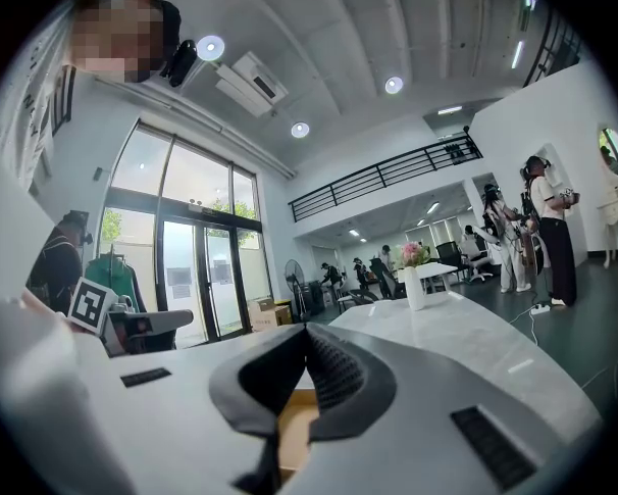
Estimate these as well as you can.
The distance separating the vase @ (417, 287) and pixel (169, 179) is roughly 3.8 m.
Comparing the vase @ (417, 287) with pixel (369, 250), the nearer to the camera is the vase @ (417, 287).
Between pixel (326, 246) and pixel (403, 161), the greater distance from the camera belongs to pixel (326, 246).
